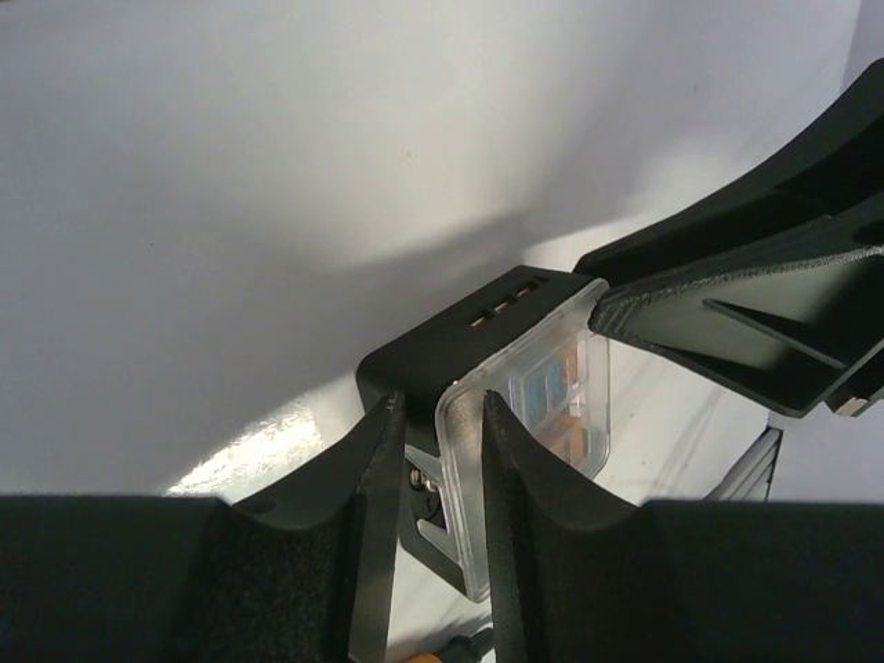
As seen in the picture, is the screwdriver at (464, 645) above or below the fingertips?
Below.
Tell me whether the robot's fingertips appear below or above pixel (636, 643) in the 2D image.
Above.
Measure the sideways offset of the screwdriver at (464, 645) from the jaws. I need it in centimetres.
1.6 centimeters to the right.
